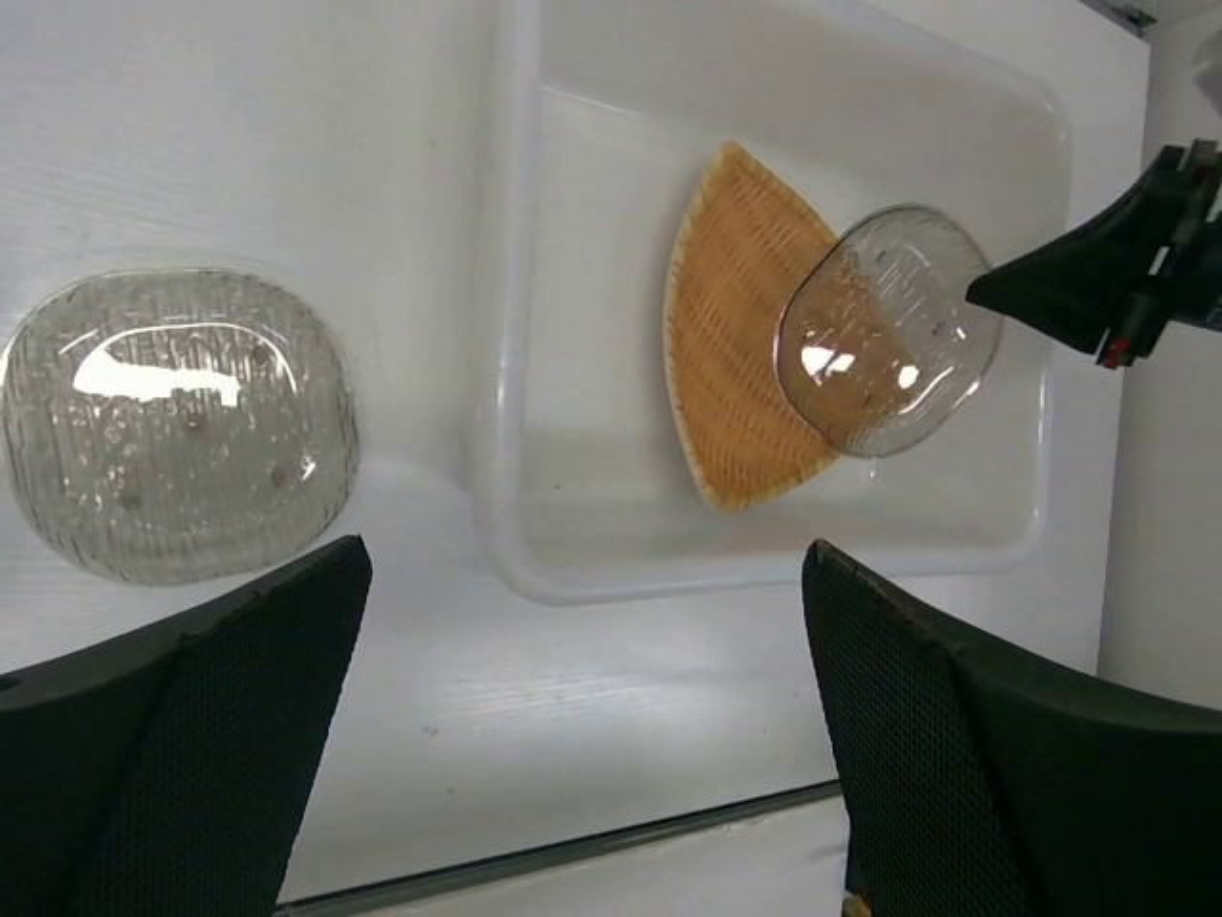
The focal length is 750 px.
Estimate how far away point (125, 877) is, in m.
0.08
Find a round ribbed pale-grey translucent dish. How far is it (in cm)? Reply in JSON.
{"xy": [176, 405], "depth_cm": 35.4}
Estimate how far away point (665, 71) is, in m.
0.43
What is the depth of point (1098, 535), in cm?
76.1
